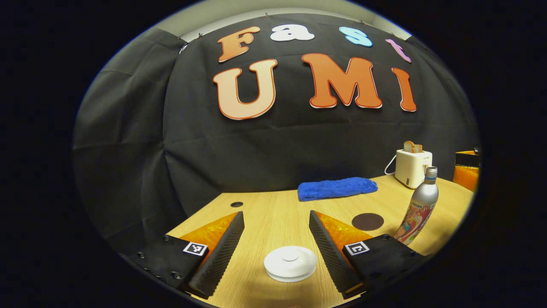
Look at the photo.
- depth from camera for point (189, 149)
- about 22.9 inches
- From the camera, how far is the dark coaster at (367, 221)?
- about 10.8 inches
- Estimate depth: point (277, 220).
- about 14.9 inches
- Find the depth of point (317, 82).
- about 18.9 inches
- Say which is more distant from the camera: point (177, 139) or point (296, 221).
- point (177, 139)
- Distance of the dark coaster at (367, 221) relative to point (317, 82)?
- about 23.9 inches
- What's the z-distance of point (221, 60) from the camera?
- about 19.8 inches
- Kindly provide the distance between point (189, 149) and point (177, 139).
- about 3.8 inches
